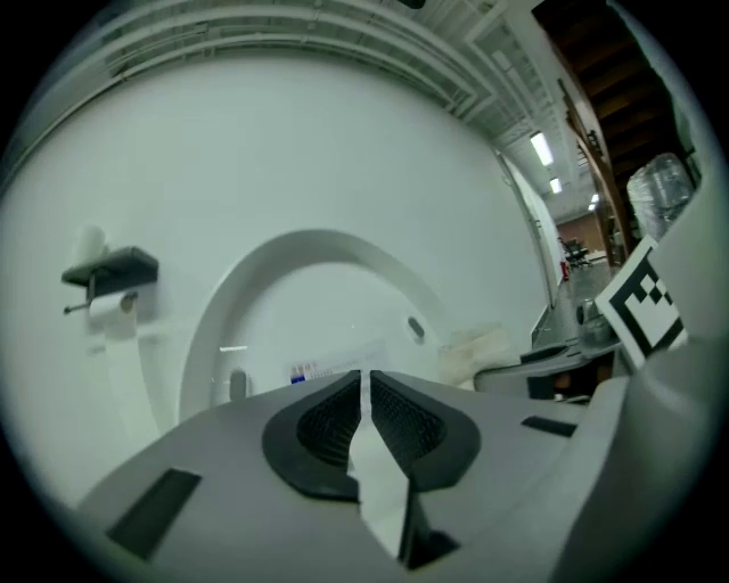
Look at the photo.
In this photo, of the lid at (x=319, y=289) and pixel (x=387, y=273), the one closer to the camera is the lid at (x=319, y=289).
Comparing how far pixel (x=423, y=304) and pixel (x=490, y=165) are from the camera, the nearer is pixel (x=423, y=304).
In the comparison between pixel (x=505, y=246) and pixel (x=385, y=309), the closer to the camera is pixel (x=385, y=309).
When pixel (x=434, y=259) and pixel (x=362, y=338) are compared by distance to the camera, the closer is pixel (x=362, y=338).
The lid at (x=319, y=289) and pixel (x=490, y=165) sit about 201 cm from each other.
